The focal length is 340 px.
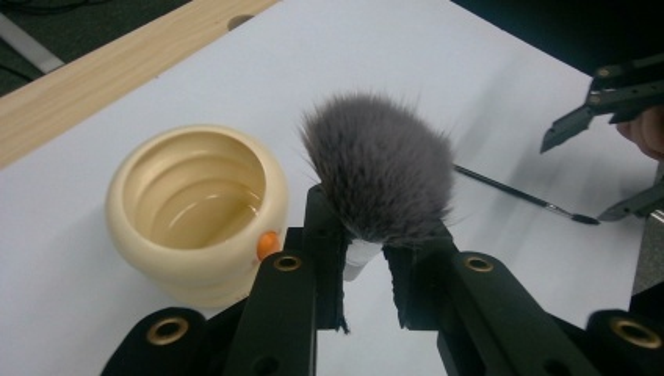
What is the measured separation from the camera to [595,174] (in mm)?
381

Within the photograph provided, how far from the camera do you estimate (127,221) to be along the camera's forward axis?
178 mm

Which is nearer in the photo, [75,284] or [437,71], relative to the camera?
[75,284]

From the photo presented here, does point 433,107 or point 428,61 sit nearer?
point 433,107

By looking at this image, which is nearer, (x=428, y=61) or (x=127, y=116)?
(x=127, y=116)

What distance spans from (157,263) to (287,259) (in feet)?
0.426

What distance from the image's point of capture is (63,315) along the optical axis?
23.8 centimetres

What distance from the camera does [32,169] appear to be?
0.936 ft

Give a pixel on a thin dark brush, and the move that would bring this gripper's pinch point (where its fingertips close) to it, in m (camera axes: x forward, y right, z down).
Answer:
(523, 195), offset (0.234, 0.187, -0.001)

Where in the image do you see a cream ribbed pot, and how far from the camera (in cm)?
(194, 212), 27.0 cm

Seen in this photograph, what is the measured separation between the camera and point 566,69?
1.530 feet

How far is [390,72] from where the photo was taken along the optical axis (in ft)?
1.340

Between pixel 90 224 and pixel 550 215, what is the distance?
423 millimetres

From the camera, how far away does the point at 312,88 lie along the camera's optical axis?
0.376 metres

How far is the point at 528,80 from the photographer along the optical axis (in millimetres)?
442

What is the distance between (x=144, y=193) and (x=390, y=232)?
0.198 meters

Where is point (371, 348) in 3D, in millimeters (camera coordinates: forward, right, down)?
(259, 30, 122)

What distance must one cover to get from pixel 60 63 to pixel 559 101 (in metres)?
1.397

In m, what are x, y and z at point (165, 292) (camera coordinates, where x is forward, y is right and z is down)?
(0.235, -0.116, 0.072)
